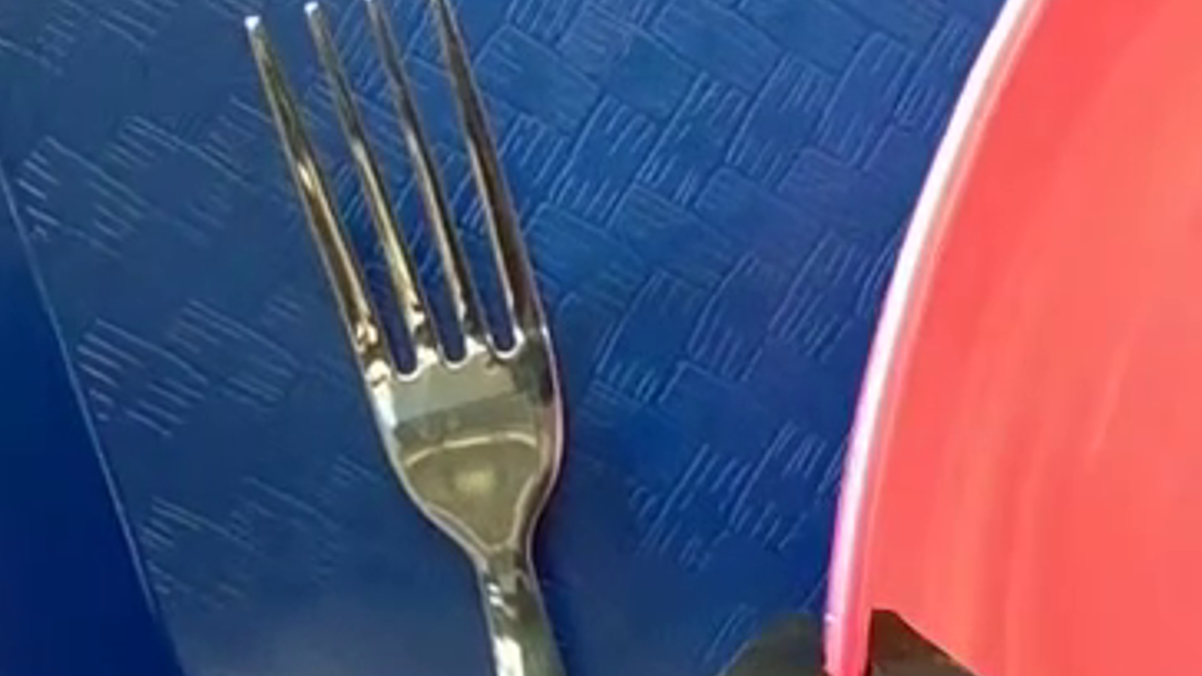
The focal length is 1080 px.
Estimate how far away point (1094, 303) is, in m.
0.115
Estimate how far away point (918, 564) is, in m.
0.107
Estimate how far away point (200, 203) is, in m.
0.134
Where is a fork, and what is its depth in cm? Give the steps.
Location: (465, 402)
Endpoints: (383, 442), (556, 386)
Span in pixels = √((556 − 383)² + (442 − 386)²) = 182 px
Physical span ≈ 2.3 cm
Distance from the camera = focal length × physical span ÷ span in pixels = 1080 × 2.3 ÷ 182 = 13.6 cm
